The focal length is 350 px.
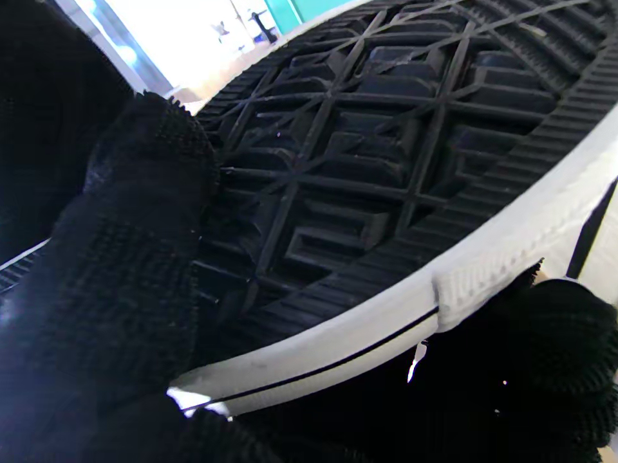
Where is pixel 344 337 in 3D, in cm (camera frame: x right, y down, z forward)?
(0.7, 2.0, 6.7)

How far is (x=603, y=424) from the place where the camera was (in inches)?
3.19

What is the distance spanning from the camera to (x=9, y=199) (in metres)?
0.120

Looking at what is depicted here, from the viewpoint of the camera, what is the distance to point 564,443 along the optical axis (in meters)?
0.083

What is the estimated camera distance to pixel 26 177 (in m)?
0.120

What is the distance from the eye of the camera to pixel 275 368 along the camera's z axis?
2.72 inches

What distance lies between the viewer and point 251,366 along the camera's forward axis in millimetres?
69

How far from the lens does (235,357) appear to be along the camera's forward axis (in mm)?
69

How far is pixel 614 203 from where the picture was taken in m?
0.278

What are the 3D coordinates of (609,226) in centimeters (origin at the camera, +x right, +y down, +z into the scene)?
(26.8, -0.5, 29.3)

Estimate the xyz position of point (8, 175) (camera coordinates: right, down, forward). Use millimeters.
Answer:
(-93, -17, 116)

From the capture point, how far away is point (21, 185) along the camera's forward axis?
0.394 feet
